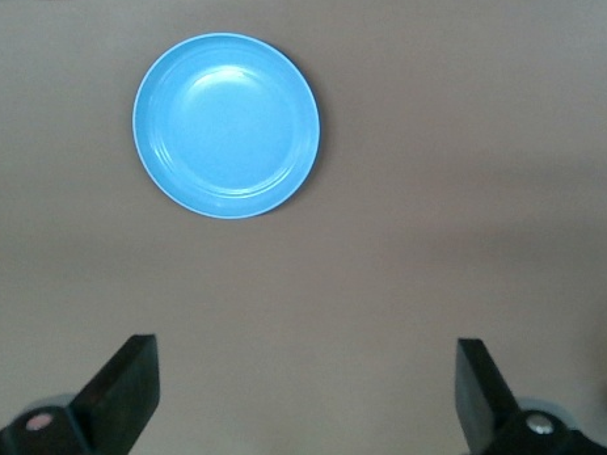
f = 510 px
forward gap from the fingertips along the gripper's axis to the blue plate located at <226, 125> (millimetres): 401
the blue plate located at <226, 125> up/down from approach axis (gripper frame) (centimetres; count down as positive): -5.8
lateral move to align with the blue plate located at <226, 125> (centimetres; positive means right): -11.6
